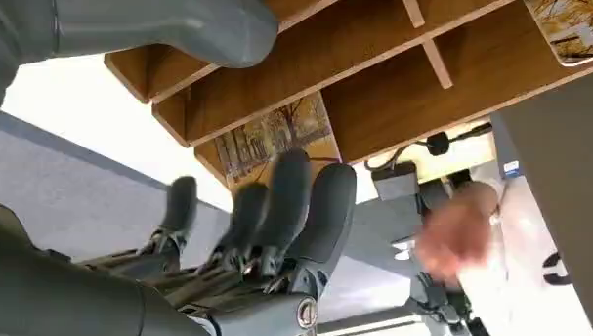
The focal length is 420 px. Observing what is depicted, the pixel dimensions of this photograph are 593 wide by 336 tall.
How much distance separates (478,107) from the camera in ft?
0.499

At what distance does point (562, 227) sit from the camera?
26.1 cm

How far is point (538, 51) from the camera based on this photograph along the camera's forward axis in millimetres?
151

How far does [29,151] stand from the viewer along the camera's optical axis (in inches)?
64.13

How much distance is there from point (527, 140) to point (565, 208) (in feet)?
0.203

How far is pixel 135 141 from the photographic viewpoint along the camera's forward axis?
0.376 meters

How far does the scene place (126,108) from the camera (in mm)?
336

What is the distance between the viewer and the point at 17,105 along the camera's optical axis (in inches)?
12.14

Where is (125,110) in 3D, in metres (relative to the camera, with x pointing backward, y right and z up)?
(-0.338, -0.138, 0.046)

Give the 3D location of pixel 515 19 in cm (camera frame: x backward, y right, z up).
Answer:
(-16.1, 7.9, 5.4)

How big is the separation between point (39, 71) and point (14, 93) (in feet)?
0.108

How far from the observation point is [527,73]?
14.9 centimetres

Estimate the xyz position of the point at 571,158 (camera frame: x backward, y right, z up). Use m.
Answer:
(-0.283, 0.178, 0.006)

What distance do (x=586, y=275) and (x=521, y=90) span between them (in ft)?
0.500

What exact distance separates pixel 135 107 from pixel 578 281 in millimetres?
324

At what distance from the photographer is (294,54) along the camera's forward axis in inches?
6.42
